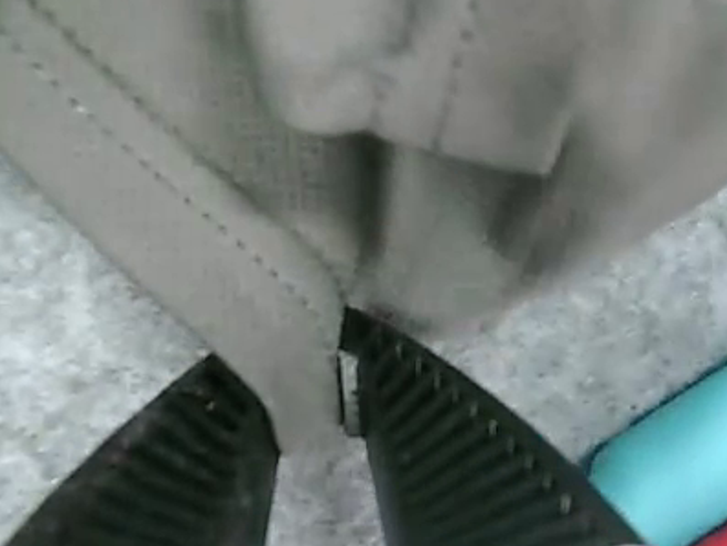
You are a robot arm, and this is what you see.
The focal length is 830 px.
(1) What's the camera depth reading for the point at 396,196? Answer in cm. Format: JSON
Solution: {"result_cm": 12.0}
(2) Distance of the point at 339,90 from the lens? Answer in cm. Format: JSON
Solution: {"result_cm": 10.3}
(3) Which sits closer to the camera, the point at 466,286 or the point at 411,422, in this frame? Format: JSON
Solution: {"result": "point at 411,422"}
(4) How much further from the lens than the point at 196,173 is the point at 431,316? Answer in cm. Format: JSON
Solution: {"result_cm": 2.2}
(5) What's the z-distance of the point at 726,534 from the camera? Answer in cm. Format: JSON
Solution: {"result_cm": 14.6}
